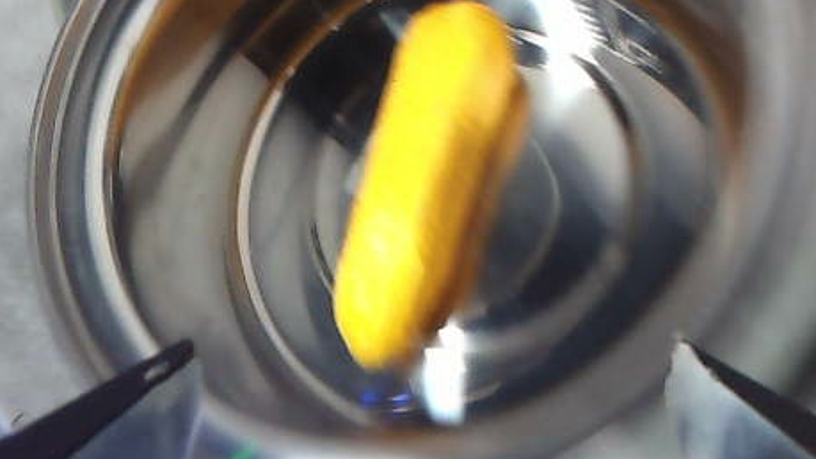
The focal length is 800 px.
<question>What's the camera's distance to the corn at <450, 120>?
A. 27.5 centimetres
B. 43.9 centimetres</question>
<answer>A.</answer>
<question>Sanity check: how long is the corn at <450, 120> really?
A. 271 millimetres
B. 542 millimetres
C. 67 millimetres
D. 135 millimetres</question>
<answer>D.</answer>
